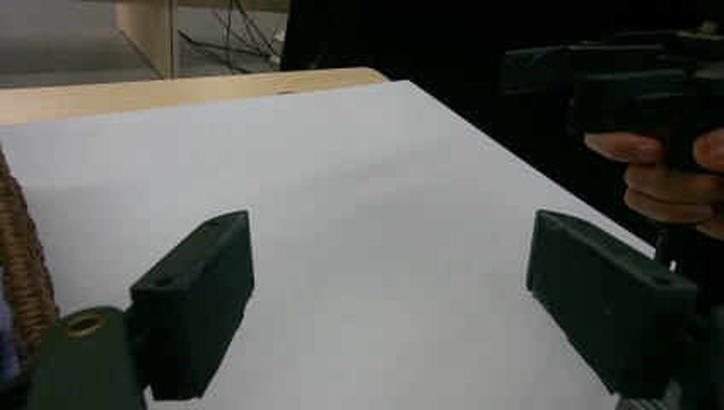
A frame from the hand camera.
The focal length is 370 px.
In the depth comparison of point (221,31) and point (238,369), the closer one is point (238,369).
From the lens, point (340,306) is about 0.296 m away.
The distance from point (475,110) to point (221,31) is 1.637 m.
